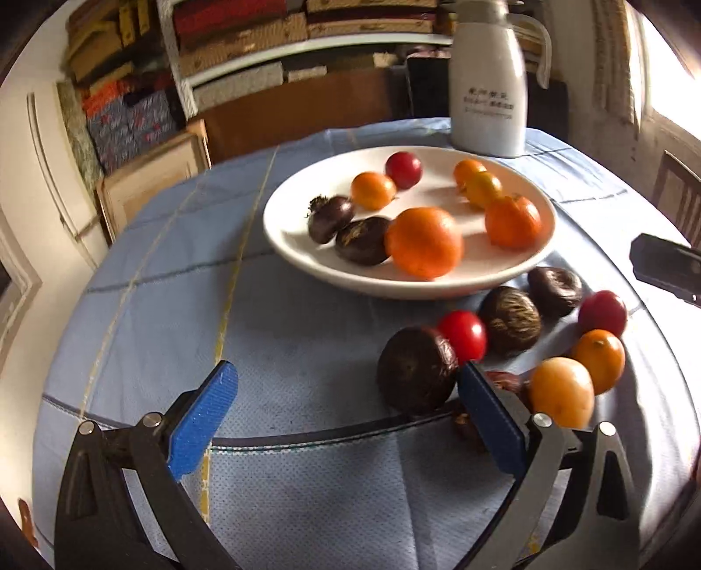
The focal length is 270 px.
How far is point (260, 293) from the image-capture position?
0.203 meters

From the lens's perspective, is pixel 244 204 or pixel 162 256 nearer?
pixel 162 256

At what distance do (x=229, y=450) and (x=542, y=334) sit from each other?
20.1cm

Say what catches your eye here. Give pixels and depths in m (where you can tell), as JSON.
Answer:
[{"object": "dark brown fruit", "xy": [416, 371], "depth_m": 0.113}, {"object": "desk", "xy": [285, 350], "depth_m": 0.163}, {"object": "white plate", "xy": [306, 259]}]

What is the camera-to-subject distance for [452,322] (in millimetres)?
130

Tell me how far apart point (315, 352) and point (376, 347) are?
0.037 m

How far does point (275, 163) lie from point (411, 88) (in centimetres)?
83.3

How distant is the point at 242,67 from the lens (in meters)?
0.775

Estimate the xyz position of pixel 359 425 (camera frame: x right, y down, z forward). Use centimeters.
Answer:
(0.7, 6.9, 12.4)

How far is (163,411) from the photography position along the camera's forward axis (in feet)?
0.446

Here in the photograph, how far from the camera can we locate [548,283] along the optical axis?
0.464ft

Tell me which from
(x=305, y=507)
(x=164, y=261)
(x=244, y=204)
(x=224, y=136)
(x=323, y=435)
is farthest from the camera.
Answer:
(x=224, y=136)

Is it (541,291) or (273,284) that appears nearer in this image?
(541,291)

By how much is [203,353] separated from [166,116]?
4.234 feet

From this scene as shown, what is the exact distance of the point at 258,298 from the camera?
0.199 m

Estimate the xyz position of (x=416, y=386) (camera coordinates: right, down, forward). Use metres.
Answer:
(0.031, 0.043, 0.111)

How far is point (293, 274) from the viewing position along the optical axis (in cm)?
21.2

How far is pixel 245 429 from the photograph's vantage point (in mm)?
128
